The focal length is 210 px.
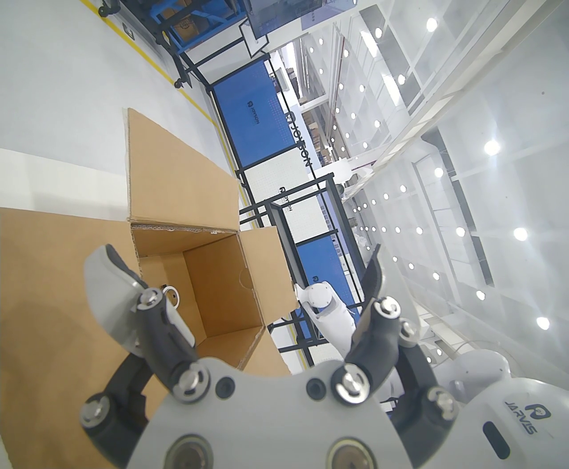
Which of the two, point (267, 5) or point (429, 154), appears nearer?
point (267, 5)

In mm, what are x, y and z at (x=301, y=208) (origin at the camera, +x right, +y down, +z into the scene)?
(426, -441, 3113)

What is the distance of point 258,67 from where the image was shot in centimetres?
307.8

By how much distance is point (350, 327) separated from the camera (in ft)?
2.046

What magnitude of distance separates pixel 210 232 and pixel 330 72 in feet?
19.845

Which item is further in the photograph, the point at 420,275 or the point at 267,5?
the point at 420,275

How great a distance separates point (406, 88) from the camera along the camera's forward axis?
12.769 ft

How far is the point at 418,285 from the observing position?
5527mm

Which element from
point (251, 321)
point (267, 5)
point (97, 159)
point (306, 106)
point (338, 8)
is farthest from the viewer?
point (306, 106)

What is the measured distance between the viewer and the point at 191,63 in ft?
8.963

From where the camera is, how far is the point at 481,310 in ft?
13.604

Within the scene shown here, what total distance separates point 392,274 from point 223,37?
3.636 m

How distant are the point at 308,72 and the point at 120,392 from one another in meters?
6.566

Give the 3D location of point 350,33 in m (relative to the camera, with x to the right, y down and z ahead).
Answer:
(1.551, -4.053, 3.935)

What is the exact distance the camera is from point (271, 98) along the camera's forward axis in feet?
10.053

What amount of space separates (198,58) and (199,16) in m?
0.517

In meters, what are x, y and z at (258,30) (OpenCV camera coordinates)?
(-0.147, -2.268, 2.196)

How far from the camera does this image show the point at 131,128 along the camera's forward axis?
19.8cm

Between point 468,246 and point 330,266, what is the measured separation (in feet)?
10.683

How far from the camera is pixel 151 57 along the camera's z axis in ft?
6.367

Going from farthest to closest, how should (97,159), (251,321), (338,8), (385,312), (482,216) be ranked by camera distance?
(482,216)
(338,8)
(97,159)
(251,321)
(385,312)

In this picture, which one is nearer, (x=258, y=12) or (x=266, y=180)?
(x=258, y=12)

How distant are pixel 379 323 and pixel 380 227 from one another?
662.3 cm
